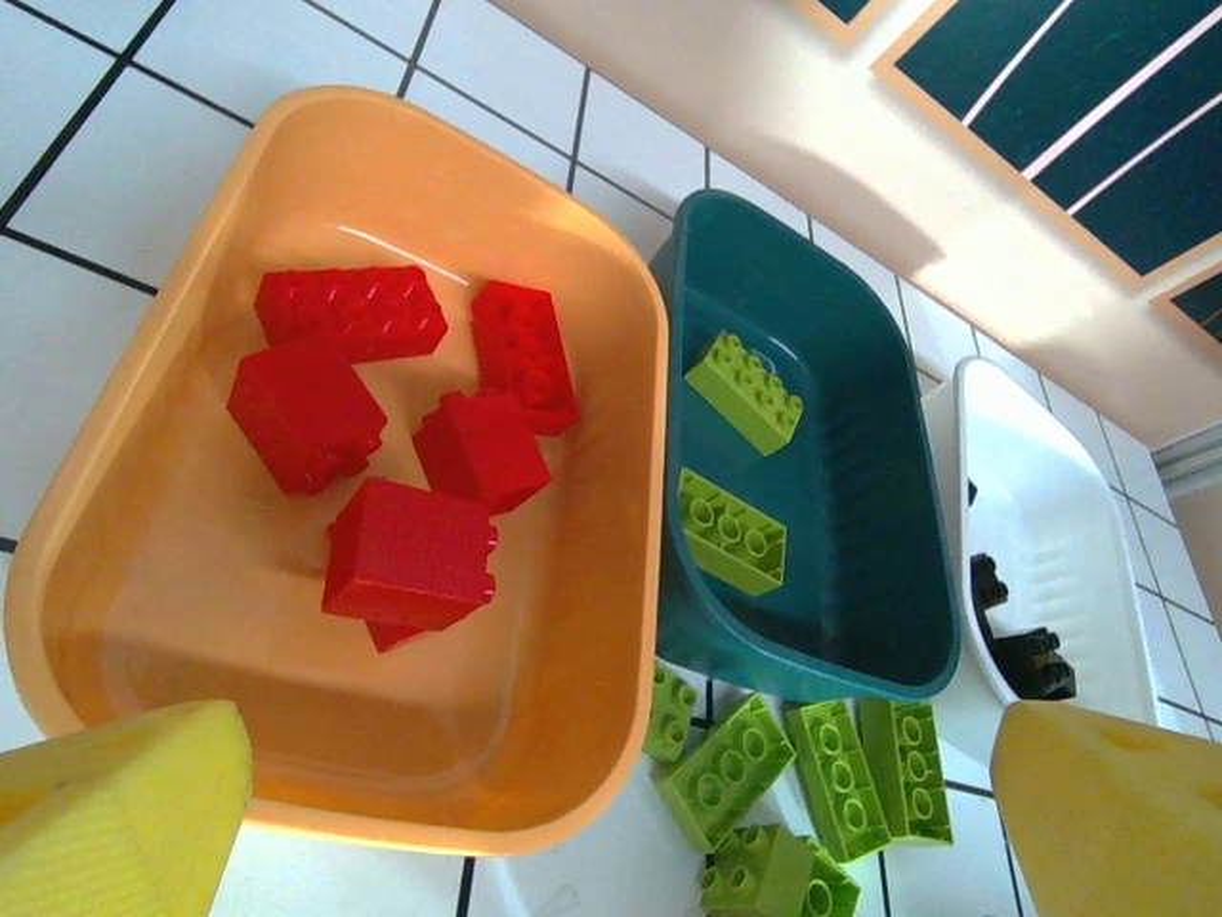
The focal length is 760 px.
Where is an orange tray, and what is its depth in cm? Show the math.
Position in the image: (167, 574)
Edges: (123, 360), (651, 648)
Span in the image = √((651 − 123)² + (648 − 360)²) = 601 px
Real span ≈ 16.4 cm
Distance from the camera = focal length × real span ÷ span in the image = 760 × 16.4 ÷ 601 = 20.7 cm
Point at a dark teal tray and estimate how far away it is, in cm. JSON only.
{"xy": [863, 616], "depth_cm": 36.9}
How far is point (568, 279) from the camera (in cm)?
33.2
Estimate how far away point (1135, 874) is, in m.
0.070
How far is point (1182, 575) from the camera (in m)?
0.688
